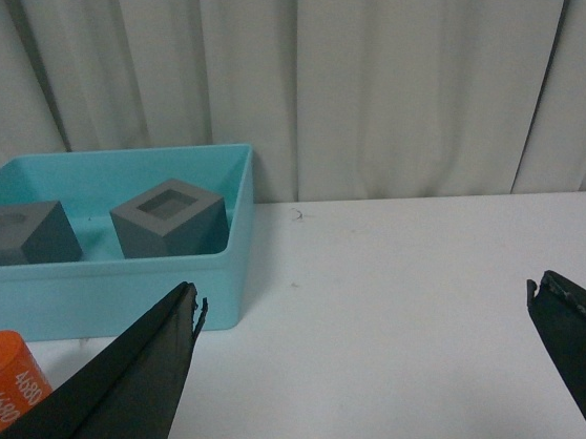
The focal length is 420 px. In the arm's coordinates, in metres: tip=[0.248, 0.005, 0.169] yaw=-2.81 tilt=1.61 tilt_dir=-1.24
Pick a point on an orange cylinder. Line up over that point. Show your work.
Orange cylinder: at (8, 376)
Spot straight below the gripper: below the image
Offset right in the image ≈ -0.237 m
Offset up in the image ≈ 0.127 m
Image right, in the arm's axes = (cos(yaw), sin(yaw)) = (cos(-2.81), sin(-2.81)) = (-0.946, -0.326)
Image up, in the arm's axes = (-sin(yaw), cos(yaw)) = (0.326, -0.946)
Move = offset right * image right + offset up * image up = -0.237 * (-0.946, -0.326) + 0.127 * (0.326, -0.946) = (0.266, -0.043) m
Goal = tip + move = (0.248, 0.005) + (0.266, -0.043) = (0.514, -0.038) m
Length of the move = sqrt(0.266^2 + (-0.043)^2) = 0.269 m
Already lined up (within 0.02 m)? 0.269 >= 0.02, so no
